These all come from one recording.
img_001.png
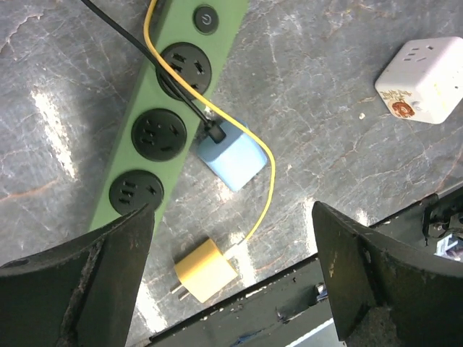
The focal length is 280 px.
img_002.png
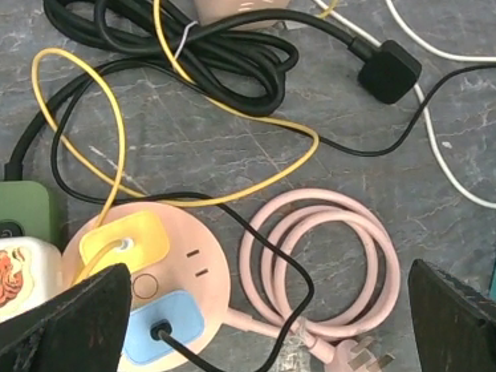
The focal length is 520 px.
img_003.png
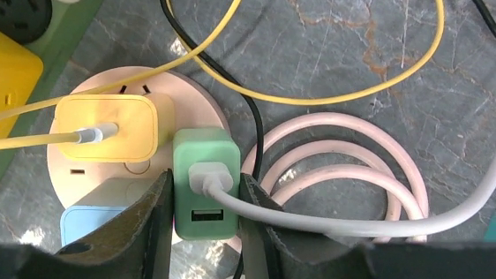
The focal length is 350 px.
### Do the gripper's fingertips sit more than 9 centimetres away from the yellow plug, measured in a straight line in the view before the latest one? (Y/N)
Y

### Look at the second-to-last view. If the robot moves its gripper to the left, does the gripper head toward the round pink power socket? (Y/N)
Y

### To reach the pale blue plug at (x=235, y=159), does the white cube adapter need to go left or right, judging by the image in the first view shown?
left

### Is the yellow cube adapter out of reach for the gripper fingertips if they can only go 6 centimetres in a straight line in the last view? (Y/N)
N

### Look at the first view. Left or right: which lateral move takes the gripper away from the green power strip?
right

